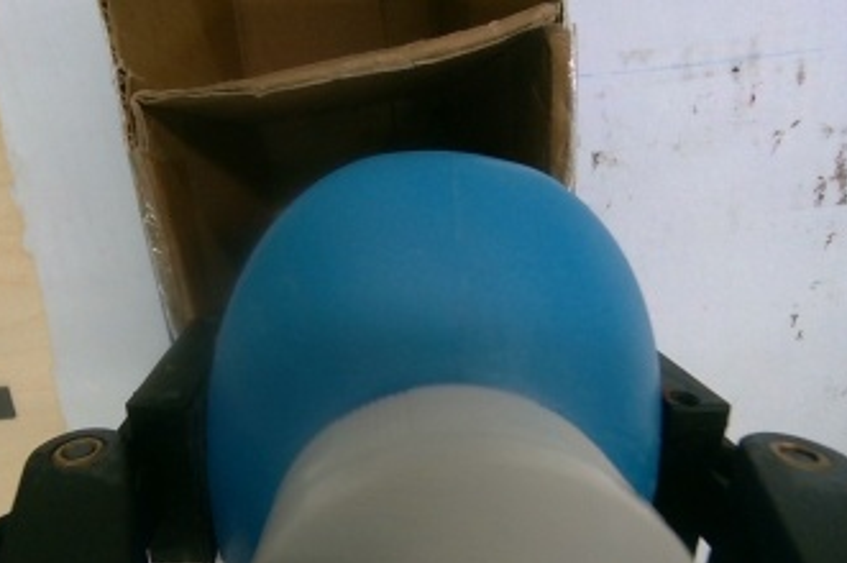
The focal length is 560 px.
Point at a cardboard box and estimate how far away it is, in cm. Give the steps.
Location: (275, 88)
Edges: (133, 165), (570, 81)
Apparent span = sqrt((570 - 133)^2 + (165 - 81)^2) = 445 px
True span: about 10.2 cm
Depth = focal length * true span / apparent span = 560 * 10.2 / 445 = 12.8 cm
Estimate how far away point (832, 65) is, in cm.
27.2
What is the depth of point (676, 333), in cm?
30.8
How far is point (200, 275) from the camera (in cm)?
15.8
